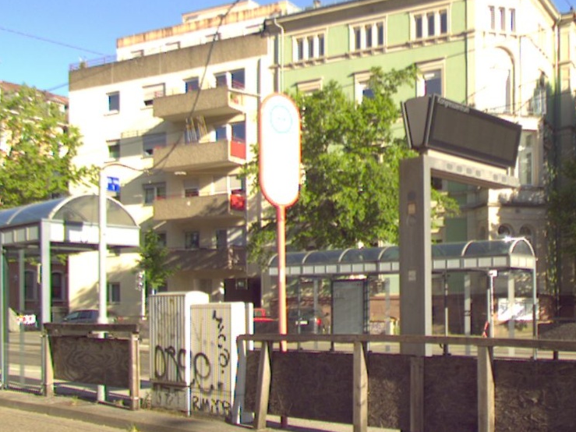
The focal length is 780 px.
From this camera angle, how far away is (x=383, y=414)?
23.2 feet

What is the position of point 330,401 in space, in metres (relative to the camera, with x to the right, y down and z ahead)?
(0.43, 1.77, 7.50)

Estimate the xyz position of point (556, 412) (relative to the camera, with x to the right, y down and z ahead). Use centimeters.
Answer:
(208, 147, 574)

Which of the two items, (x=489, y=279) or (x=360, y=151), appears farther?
(x=360, y=151)

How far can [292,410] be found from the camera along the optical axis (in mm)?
7893

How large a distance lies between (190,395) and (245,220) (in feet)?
108

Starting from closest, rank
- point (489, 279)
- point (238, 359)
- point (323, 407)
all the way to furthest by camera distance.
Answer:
point (323, 407), point (238, 359), point (489, 279)

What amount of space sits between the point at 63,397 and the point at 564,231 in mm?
25402

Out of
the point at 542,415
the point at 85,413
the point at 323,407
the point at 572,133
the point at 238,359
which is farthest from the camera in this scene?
the point at 572,133

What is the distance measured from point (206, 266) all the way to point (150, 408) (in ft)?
104

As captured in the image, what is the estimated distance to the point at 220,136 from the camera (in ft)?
147

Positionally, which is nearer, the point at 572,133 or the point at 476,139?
the point at 476,139

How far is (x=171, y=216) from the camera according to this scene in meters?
43.0

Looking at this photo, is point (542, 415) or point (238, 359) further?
point (238, 359)

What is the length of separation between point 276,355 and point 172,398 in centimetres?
193

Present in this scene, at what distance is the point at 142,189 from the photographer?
46384 millimetres

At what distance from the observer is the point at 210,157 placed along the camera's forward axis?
4175 cm

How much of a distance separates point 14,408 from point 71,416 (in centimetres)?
164

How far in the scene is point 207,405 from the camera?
354 inches

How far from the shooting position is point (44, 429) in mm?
9451

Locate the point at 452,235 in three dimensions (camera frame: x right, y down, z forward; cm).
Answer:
(766, 88, 3551)

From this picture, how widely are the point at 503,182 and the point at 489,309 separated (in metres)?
12.4

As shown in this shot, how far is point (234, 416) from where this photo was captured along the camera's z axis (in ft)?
28.4
